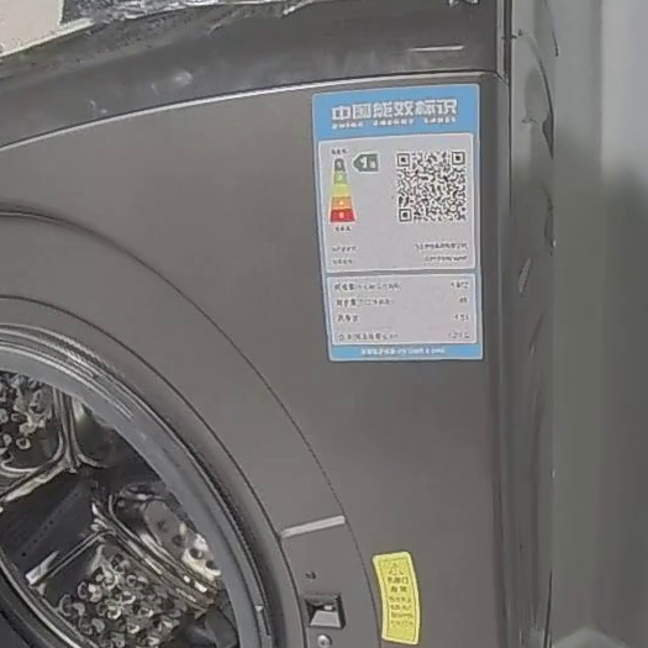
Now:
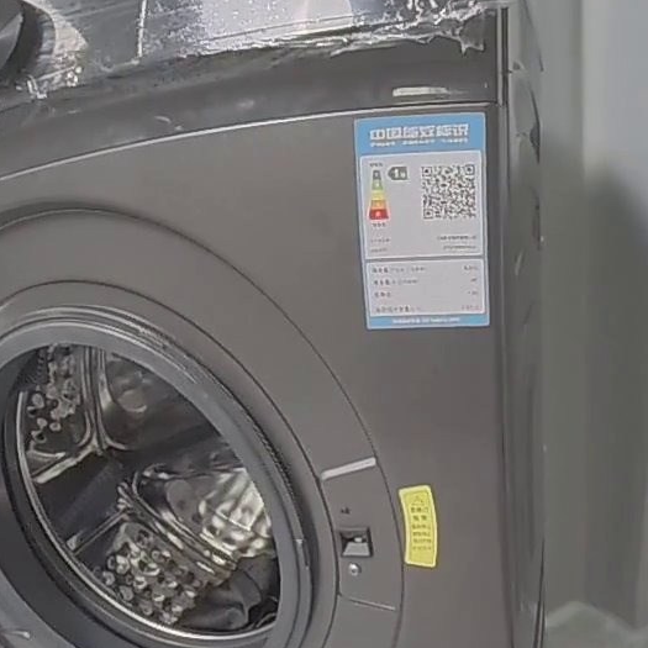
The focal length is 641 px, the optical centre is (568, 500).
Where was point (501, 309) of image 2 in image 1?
[499, 332]
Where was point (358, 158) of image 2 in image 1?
[317, 144]
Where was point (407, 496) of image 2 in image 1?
[383, 564]
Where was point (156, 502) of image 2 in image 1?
[133, 524]
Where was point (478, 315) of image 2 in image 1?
[467, 345]
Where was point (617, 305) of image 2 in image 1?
[637, 317]
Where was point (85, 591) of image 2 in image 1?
[43, 633]
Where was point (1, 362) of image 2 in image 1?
out of view
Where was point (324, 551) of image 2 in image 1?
[288, 618]
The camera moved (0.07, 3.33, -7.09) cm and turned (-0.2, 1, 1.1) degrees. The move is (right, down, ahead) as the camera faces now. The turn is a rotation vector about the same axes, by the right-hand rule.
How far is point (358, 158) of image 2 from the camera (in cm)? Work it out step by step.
Same point in image 1: (317, 144)
Lens distortion: too large to triangulate
Estimated depth ≈ 29.3 cm
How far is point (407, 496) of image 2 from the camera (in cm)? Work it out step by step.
Same point in image 1: (383, 564)
Lens distortion: small
Without the rotation = (383, 564) rotated by (0.2, -1, -1.1) degrees = (372, 566)
Parallax in y = 566 − 496 = 70 px
Pixels from centre = 566 − 500 = 66 px
Depth = (focal length × move down − pixels from centre × move ahead) ÷ parallax = (641 × 3.33 − 66 × (-7.09)) ÷ 70 = (2134.53 − (-467.94)) ÷ 70 = 2602.47 ÷ 70 = 37.2 cm
